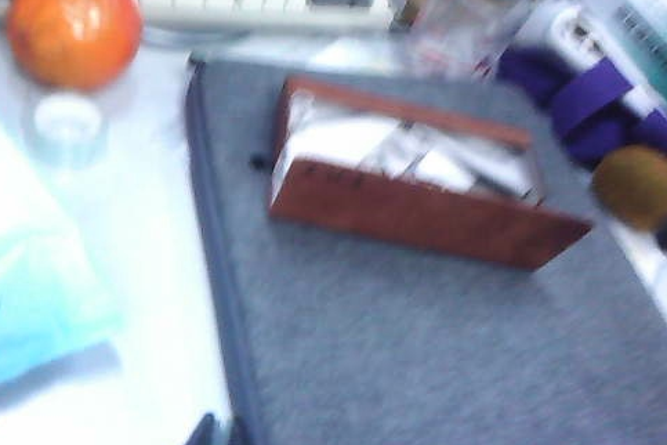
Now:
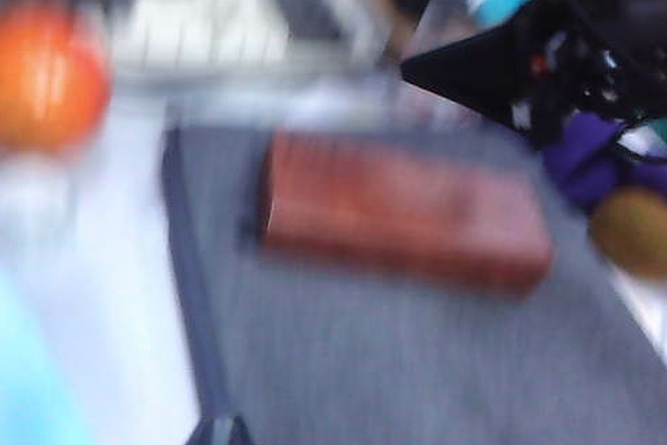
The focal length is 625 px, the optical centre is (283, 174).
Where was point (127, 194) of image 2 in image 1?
[154, 135]
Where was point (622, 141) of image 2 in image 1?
[627, 98]
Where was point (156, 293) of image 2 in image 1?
[178, 218]
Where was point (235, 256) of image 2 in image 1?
[250, 184]
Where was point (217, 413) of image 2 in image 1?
[230, 314]
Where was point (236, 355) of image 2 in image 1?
[249, 266]
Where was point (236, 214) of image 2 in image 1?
[252, 150]
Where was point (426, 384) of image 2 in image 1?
[425, 300]
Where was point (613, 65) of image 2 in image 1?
moved
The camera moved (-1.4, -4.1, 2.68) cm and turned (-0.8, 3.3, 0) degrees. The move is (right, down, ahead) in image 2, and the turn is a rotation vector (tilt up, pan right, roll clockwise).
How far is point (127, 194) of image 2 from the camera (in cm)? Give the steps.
Same point in image 1: (154, 135)
Lens distortion: small
Without the rotation = (154, 135) rotated by (0.8, -3.3, 0) degrees = (116, 126)
Shift in y = 126 - 194 = -68 px
Pixels from centre = 126 - 174 = -48 px
Depth = (focal length * move down - pixels from centre * move ahead) / shift = (625 * (-4.1) - (-48) * 2.68) / (-68) = (-2562.5 - (-128.64)) / (-68) = -2433.86 / (-68) = 35.8 cm
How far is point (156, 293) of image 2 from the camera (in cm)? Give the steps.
Same point in image 1: (178, 218)
Lens distortion: small
Without the rotation = (178, 218) rotated by (0.8, -3.3, 0) degrees = (141, 210)
Shift in y = 210 - 293 = -83 px
Pixels from centre = 210 - 174 = 36 px
Depth = (focal length * move down - pixels from centre * move ahead) / shift = (625 * (-4.1) - 36 * 2.68) / (-83) = (-2562.5 - 96.48) / (-83) = -2658.98 / (-83) = 32.0 cm
